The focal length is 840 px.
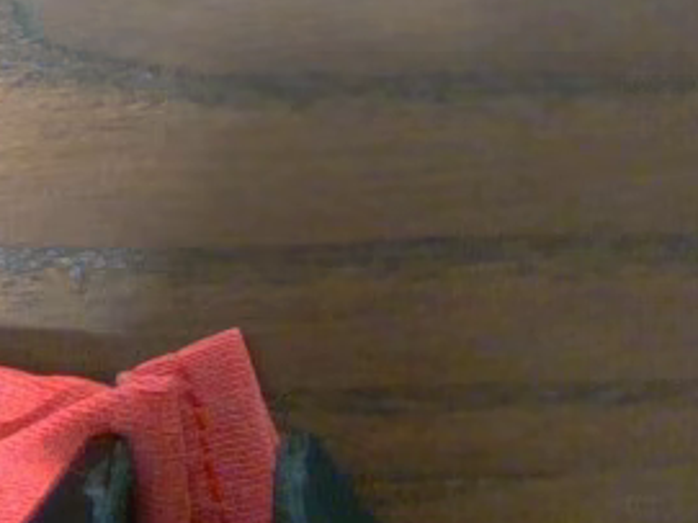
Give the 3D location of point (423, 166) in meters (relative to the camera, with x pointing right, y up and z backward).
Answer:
(0.009, 0.012, -0.107)

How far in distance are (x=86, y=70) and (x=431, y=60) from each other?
45 mm

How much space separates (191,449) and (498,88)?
58mm

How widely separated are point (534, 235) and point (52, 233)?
0.061m

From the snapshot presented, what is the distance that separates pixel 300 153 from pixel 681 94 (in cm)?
4.6

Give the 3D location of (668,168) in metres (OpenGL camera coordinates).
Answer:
(0.037, 0.011, -0.107)

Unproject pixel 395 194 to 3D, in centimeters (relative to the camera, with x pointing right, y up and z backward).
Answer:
(0.5, 0.9, -10.7)

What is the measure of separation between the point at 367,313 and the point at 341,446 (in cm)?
1.7

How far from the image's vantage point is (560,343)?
10.6cm

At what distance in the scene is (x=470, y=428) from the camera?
4.16 inches

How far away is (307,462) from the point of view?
86mm

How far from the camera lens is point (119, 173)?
10.7cm

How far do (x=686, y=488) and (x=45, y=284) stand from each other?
0.081 metres

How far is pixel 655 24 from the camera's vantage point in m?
0.108

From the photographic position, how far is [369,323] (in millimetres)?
106

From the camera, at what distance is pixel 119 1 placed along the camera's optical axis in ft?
0.353

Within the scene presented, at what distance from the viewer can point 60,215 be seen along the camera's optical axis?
0.106 metres

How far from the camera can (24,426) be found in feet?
0.331
